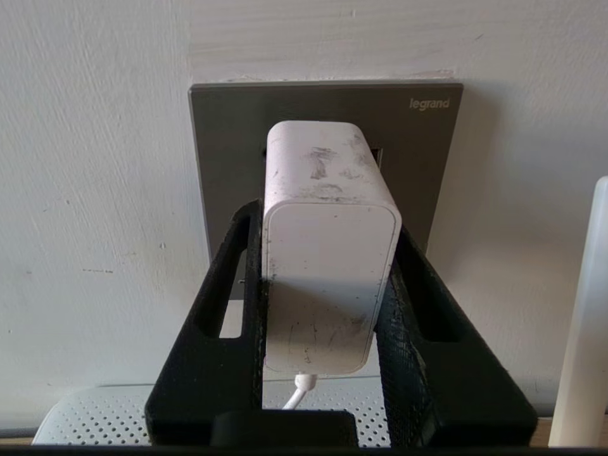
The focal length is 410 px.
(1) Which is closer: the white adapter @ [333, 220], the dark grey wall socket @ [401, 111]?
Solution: The white adapter.
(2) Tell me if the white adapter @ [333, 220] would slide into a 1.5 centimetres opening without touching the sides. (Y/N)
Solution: N.
